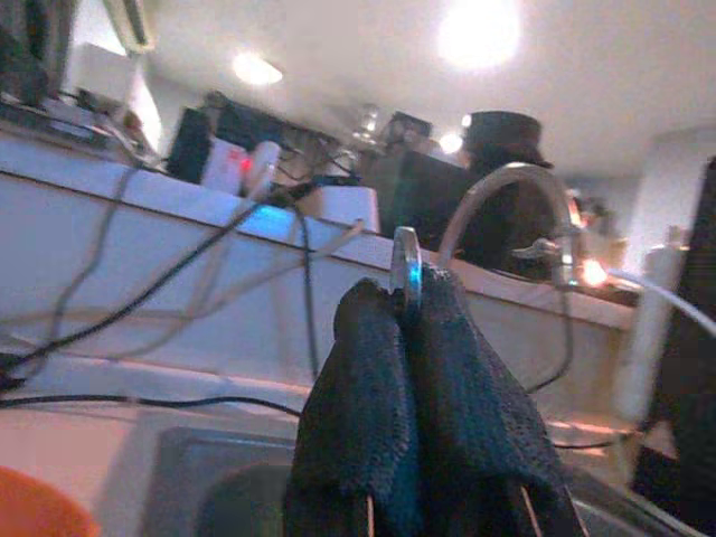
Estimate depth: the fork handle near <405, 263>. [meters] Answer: I'd estimate 0.086 m.
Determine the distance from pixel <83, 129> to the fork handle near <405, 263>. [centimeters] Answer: roughly 41.0 cm
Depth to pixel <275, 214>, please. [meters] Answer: 0.482 m from the camera.
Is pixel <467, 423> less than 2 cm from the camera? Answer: No.
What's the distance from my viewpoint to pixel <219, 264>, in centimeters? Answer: Somewhere near 47.7 cm.
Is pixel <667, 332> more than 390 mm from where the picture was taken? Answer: Yes.
